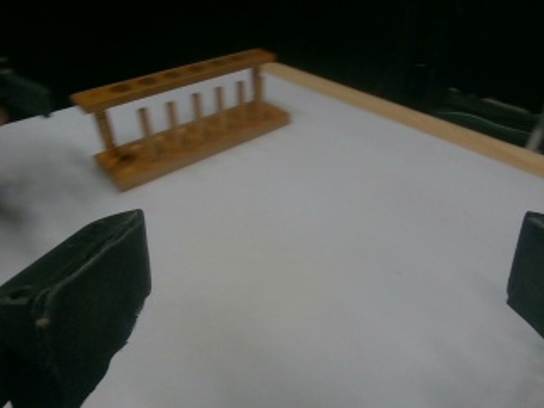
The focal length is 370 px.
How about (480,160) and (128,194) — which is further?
(480,160)

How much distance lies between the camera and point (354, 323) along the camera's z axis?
26.0 centimetres

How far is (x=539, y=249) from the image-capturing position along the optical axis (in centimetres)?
7.6

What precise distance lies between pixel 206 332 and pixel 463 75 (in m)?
2.25

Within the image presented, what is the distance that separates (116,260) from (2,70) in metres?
0.32

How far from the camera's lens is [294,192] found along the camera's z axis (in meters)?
0.38

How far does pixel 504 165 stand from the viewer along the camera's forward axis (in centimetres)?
42.1

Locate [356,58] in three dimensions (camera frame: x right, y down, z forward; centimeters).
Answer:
(36.9, -63.6, 159.5)

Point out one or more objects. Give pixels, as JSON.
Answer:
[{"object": "wooden rack", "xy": [187, 114]}]

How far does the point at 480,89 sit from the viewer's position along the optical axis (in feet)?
6.59

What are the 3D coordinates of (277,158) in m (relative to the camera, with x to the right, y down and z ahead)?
(0.008, -0.053, 0.435)

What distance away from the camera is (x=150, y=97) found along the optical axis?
1.861 ft

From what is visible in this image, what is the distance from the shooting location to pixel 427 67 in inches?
63.42

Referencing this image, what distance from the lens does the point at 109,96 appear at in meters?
0.37

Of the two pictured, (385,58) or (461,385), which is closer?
(461,385)

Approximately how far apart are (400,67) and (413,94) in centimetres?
18.1

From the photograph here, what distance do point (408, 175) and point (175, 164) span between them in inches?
10.17

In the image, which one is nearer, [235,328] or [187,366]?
[187,366]
